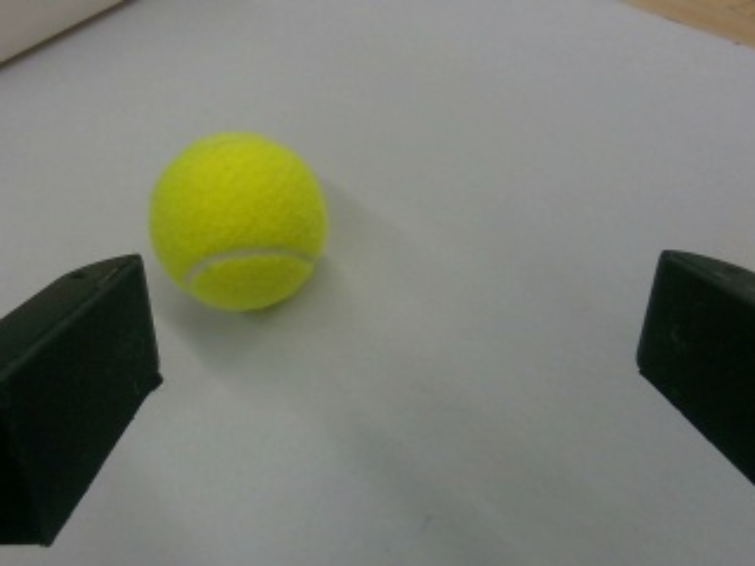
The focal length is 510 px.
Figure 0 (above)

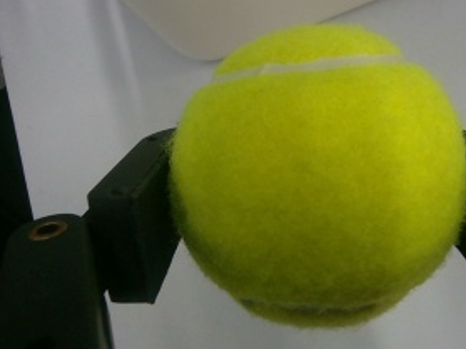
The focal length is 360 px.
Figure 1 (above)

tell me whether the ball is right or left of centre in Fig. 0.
Left.
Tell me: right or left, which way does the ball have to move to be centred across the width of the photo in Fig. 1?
Left.
